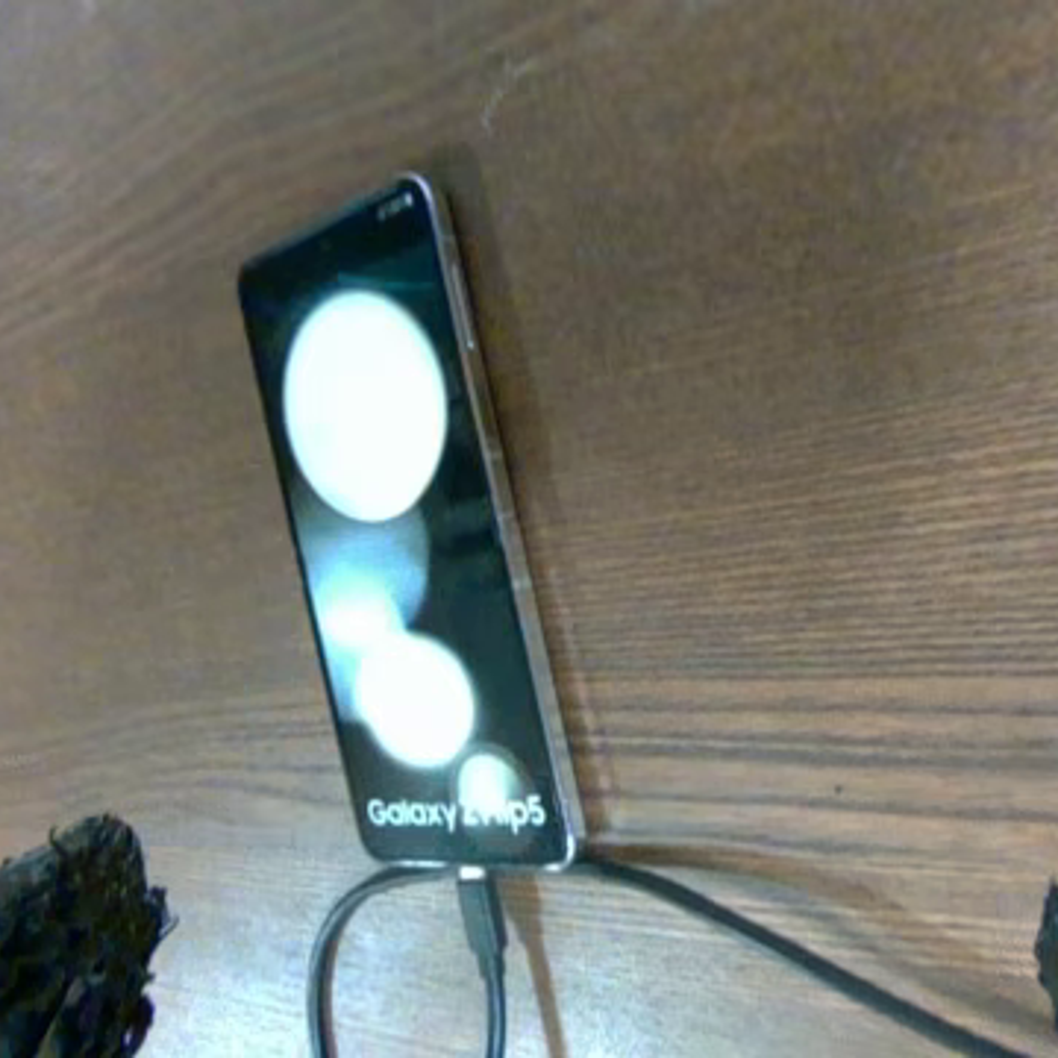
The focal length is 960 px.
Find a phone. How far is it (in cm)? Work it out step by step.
Position in the image: (357, 304)
Opposite edges: (334, 215), (479, 866)
Span in pixels = √((479 - 334)² + (866 - 215)²) = 667 px
Physical span ≈ 16.4 cm
Distance = focal length · physical span / span in pixels = 960 · 16.4 / 667 = 23.6 cm
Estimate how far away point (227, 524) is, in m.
0.284
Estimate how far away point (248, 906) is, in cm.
30.4
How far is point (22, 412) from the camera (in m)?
0.336
